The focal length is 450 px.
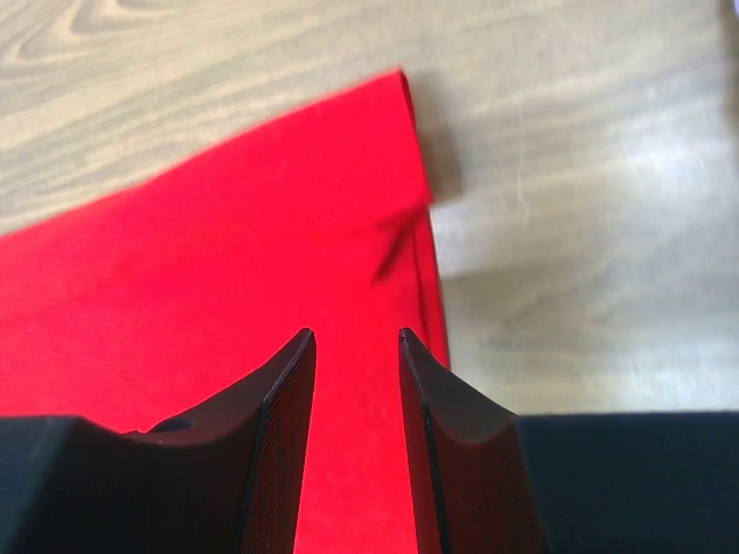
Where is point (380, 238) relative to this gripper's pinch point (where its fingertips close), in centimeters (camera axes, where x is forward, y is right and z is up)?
(3.3, 0.9, 3.6)

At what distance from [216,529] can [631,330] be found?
0.151 m

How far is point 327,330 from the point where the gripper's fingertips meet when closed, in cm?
6.0

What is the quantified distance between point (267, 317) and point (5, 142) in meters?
0.203

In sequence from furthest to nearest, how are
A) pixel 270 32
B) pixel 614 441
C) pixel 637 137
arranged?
pixel 270 32 > pixel 637 137 > pixel 614 441

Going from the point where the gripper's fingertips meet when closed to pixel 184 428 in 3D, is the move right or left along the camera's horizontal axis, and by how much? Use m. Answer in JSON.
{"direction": "left", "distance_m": 0.024}

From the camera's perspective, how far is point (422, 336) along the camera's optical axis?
189 millimetres

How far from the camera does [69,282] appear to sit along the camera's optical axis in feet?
0.866

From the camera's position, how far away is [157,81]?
0.217m

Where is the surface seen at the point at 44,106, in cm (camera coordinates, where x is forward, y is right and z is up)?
(24.9, -18.3, 9.6)

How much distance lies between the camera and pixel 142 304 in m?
0.247

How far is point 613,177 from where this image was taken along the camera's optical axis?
0.154 meters

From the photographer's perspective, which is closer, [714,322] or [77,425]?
[77,425]

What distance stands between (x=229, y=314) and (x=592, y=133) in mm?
177

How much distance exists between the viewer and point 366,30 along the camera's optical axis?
17.5 centimetres

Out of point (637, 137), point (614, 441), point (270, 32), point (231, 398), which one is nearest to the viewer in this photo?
point (614, 441)

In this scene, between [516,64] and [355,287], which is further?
[355,287]

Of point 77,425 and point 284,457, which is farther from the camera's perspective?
point 284,457

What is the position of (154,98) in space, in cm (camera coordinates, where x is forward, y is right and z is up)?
(22.0, -10.7, 8.9)

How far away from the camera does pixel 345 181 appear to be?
16.6cm

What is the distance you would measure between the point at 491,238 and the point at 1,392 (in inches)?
13.96

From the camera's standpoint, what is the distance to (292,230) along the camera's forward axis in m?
0.187

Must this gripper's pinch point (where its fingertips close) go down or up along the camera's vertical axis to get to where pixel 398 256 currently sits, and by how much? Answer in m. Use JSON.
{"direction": "up", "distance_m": 0.029}

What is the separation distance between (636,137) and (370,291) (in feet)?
0.370

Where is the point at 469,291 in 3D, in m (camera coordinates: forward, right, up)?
(0.180, 0.038, -0.005)

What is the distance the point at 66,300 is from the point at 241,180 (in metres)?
0.167

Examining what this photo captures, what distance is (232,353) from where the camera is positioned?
231 mm
